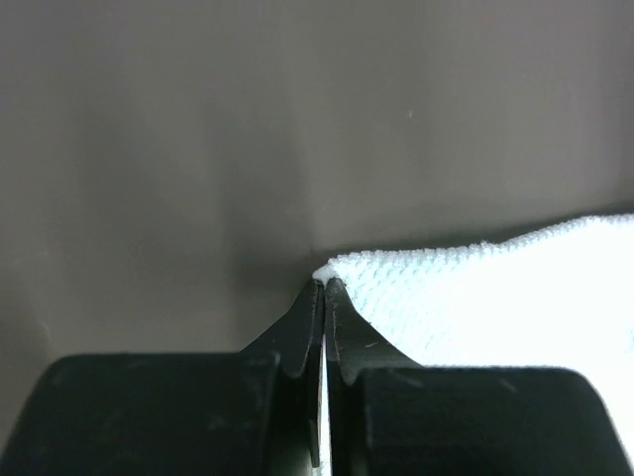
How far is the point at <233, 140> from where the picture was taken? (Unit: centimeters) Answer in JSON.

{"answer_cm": 13.5}

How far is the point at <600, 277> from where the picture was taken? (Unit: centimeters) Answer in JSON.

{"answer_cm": 20.4}

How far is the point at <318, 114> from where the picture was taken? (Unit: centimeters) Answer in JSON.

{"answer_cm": 14.4}

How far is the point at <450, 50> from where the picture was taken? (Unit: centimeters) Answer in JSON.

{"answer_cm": 15.8}

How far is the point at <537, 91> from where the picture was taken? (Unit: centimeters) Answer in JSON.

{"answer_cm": 17.8}

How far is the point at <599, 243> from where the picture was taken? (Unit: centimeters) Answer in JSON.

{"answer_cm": 20.1}

